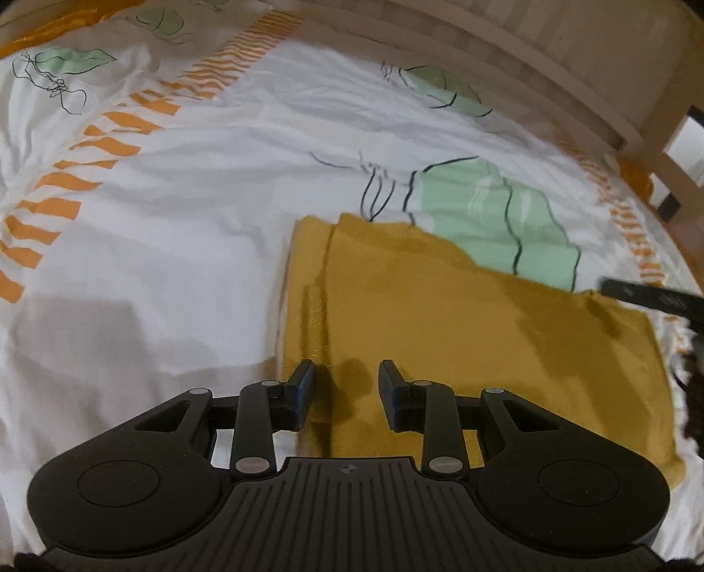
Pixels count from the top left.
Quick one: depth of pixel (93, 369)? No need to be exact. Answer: Around 127 mm.
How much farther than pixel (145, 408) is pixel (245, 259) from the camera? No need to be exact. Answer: Close to 68 mm.
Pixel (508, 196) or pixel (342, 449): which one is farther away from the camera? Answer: Looks like pixel (508, 196).
